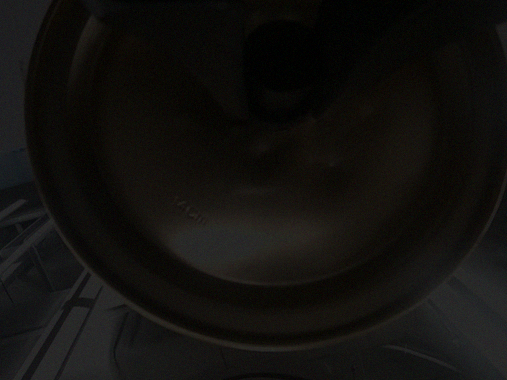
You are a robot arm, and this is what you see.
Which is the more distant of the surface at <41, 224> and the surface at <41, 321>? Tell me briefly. Farther: the surface at <41, 224>
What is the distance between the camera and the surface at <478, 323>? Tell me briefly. Depth: 1.55 m.
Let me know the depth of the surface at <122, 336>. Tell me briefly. 1.93 m, roughly.
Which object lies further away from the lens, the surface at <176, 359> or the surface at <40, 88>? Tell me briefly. The surface at <176, 359> sits farther back.
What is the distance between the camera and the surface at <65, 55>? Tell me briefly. 0.13 m, roughly.
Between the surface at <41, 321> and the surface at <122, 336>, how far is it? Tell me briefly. It's about 0.66 m.
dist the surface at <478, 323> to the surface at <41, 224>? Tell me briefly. Estimated: 4.81 m.
